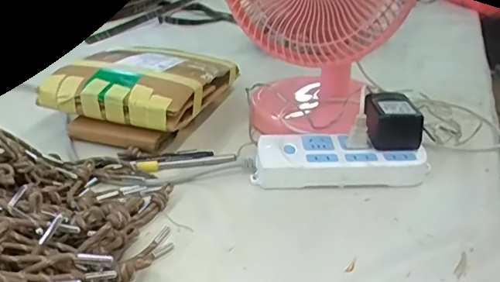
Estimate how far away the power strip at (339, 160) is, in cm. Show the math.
Edge pixels: (255, 161), (427, 161)
Actual size ≈ 19.5 cm
Apparent size = 427 − 255 = 172 px
Focal length ≈ 480 px
Distance = focal length × actual size / apparent size = 480 × 19.5 / 172 = 54.4 cm
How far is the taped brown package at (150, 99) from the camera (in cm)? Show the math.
Edge pixels: (36, 103), (239, 70)
Actual size ≈ 28.2 cm
Apparent size = √((239 − 36)² + (103 − 70)²) = 206 px
Distance = focal length × actual size / apparent size = 480 × 28.2 / 206 = 65.7 cm
